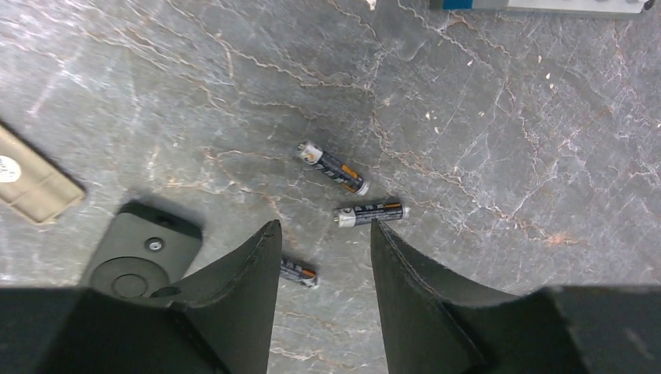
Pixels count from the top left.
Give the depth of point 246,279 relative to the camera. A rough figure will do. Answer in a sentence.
That's 3 inches.
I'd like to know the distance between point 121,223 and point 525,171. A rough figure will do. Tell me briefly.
Just about 9 inches.
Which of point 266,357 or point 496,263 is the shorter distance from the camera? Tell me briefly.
point 266,357
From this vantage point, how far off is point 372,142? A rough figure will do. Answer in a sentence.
It's 7 inches away.
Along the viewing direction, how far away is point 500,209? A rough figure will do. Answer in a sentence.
Its depth is about 9 inches.
